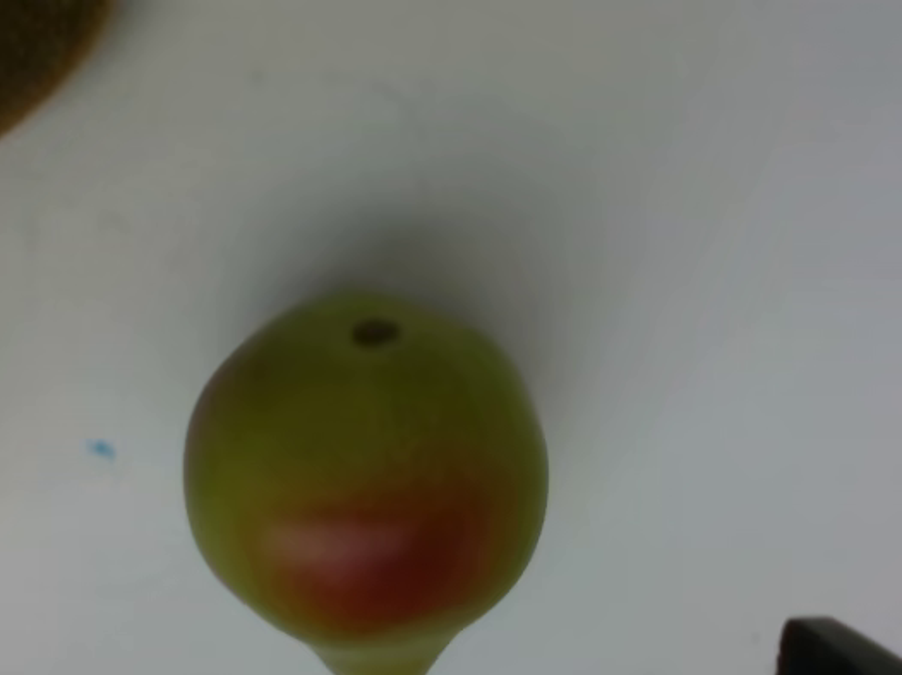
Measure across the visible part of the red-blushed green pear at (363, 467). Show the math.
Physical span ≈ 6.6 cm
Endpoints: (234, 352), (505, 594)
Span in pixels = √((505 − 234)² + (594 − 352)²) = 363 px
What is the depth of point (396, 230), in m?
0.22
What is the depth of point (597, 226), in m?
0.22
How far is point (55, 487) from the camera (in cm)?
25.1
